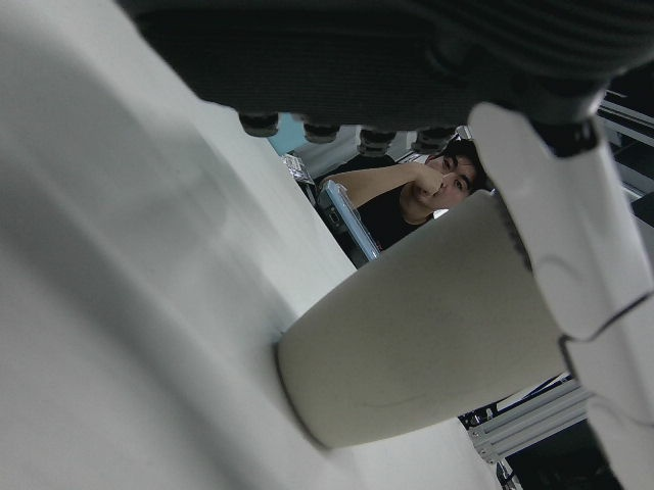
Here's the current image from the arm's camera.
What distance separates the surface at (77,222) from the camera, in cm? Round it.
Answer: around 12 centimeters
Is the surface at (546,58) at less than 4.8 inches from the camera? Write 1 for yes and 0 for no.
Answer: 1
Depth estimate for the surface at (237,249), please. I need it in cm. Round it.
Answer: around 23 centimeters
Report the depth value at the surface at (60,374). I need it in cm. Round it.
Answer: around 9 centimeters
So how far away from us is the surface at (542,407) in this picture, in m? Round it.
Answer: around 0.74 meters
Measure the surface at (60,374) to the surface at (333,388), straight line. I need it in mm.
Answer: around 103 millimeters
